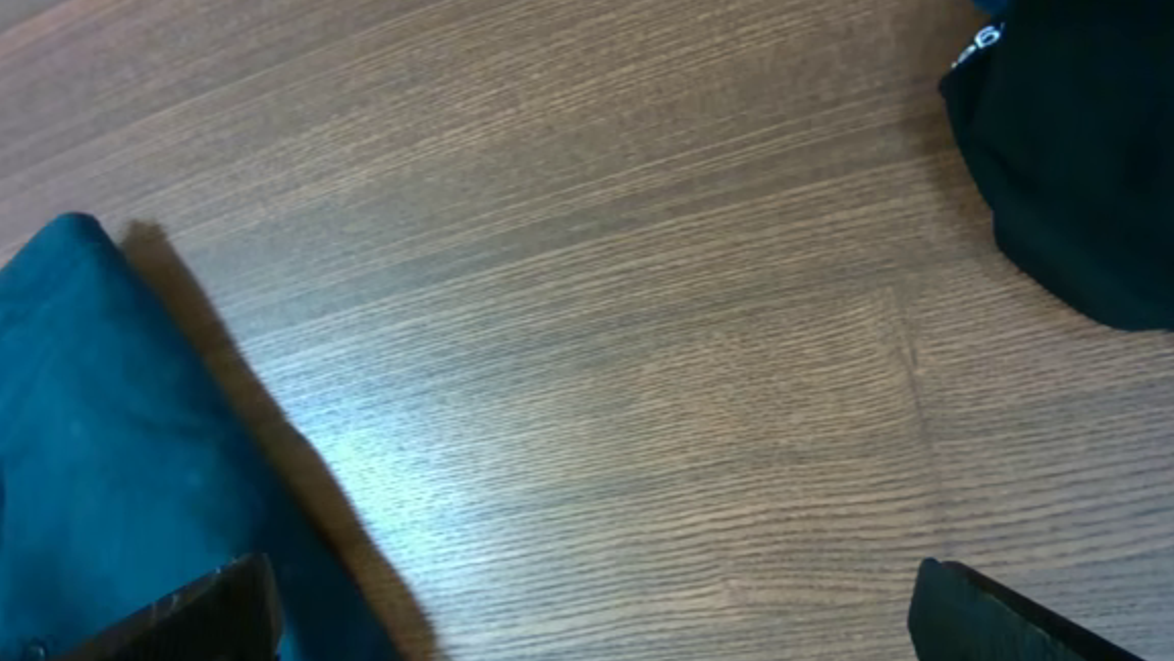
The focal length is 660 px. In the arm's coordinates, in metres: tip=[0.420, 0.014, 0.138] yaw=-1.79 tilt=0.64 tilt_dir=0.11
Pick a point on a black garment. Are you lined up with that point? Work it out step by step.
Black garment: pixel (1107, 100)
Spot straight below the gripper: (708, 512)
Gap right in the picture ~ 0.127 m
Gap up in the picture ~ 0.127 m
Picture right, in the arm's axes = (cos(yaw), sin(yaw)) = (cos(-1.79), sin(-1.79)) = (-0.217, -0.976)
Picture up, in the arm's axes = (-sin(yaw), cos(yaw)) = (0.976, -0.217)
Move = gap right * picture right + gap up * picture up = 0.127 * (-0.217, -0.976) + 0.127 * (0.976, -0.217) = (0.096, -0.152) m
New position = tip + move = (0.420, 0.014) + (0.096, -0.152) = (0.516, -0.138) m
Distance to move = sqrt(0.096**2 + (-0.152)**2) = 0.180 m
Lined up (within 0.02 m)? 0.180 >= 0.02, so no
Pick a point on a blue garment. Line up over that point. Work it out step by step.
Blue garment: pixel (123, 490)
Spot straight below the gripper: (708, 512)
Gap right in the picture ~ -0.251 m
Gap up in the picture ~ 0.004 m
Picture right, in the arm's axes = (cos(yaw), sin(yaw)) = (cos(-1.79), sin(-1.79)) = (-0.217, -0.976)
Picture up, in the arm's axes = (-sin(yaw), cos(yaw)) = (0.976, -0.217)
Move = gap right * picture right + gap up * picture up = -0.251 * (-0.217, -0.976) + 0.004 * (0.976, -0.217) = (0.058, 0.244) m
New position = tip + move = (0.420, 0.014) + (0.058, 0.244) = (0.478, 0.258) m
Distance to move = sqrt(0.058**2 + 0.244**2) = 0.251 m
Already lined up (within 0.02 m)? 0.251 >= 0.02, so no
